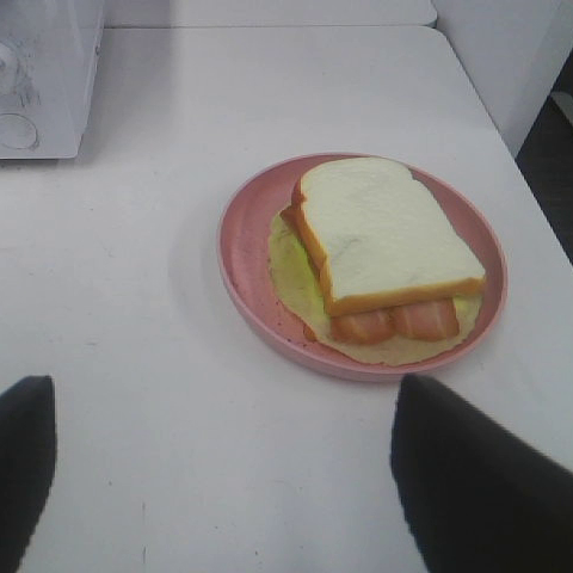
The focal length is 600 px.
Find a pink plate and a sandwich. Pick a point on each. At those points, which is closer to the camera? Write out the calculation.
Pink plate: at (244, 229), depth ≈ 46.7 cm
Sandwich: at (371, 263), depth ≈ 39.8 cm
Comparison: 39.8 < 46.7
Closer: sandwich
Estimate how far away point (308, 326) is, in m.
0.406
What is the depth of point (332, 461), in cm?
36.4
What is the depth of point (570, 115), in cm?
162.0
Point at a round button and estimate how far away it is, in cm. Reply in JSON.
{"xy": [13, 130], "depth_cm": 48.4}
